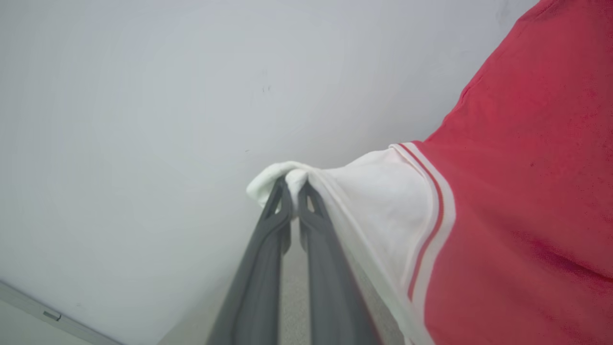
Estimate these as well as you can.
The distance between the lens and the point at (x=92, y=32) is 0.290 m.
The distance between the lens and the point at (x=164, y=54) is 0.322 m.
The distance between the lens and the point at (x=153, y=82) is 0.330 m.
